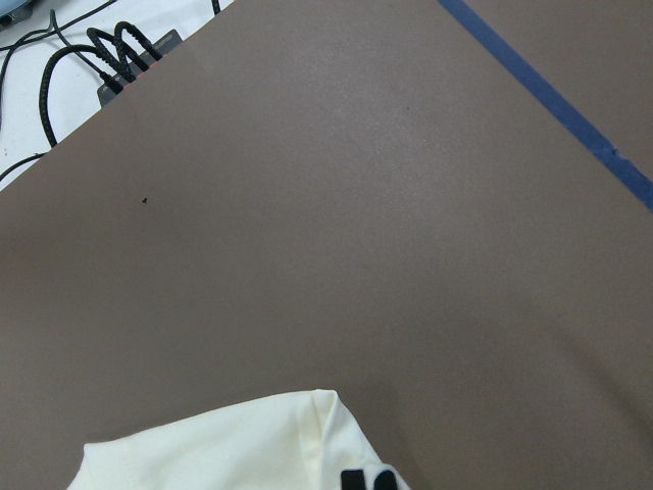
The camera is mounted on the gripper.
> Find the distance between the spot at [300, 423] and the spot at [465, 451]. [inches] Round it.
3
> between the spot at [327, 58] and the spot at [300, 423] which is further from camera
spot at [327, 58]
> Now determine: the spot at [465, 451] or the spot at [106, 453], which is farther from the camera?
spot at [106, 453]
